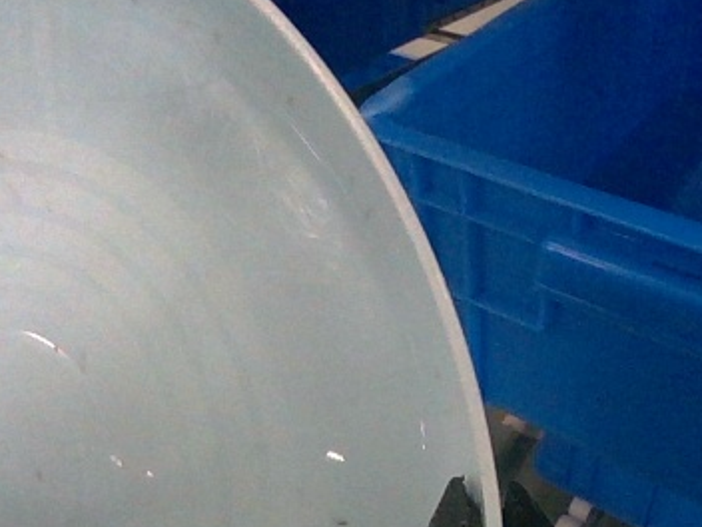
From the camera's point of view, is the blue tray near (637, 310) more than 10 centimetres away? yes
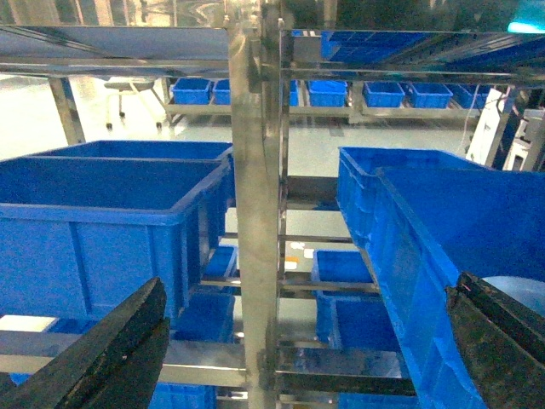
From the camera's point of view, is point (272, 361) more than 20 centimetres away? yes
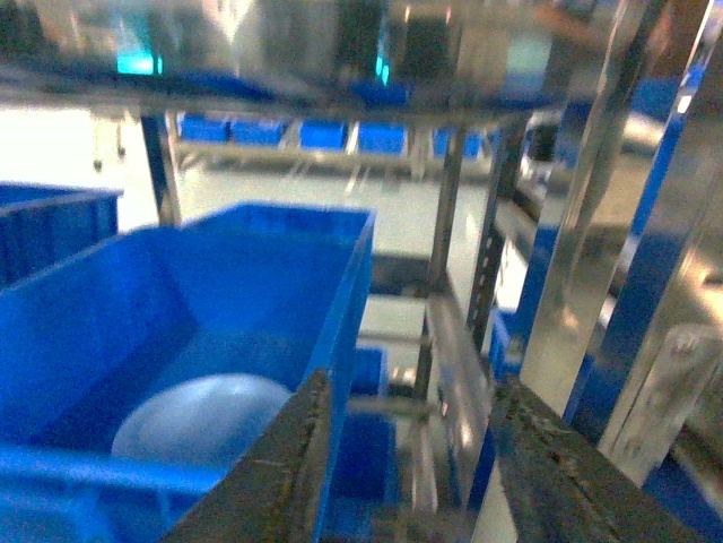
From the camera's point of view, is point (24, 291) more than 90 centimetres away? no
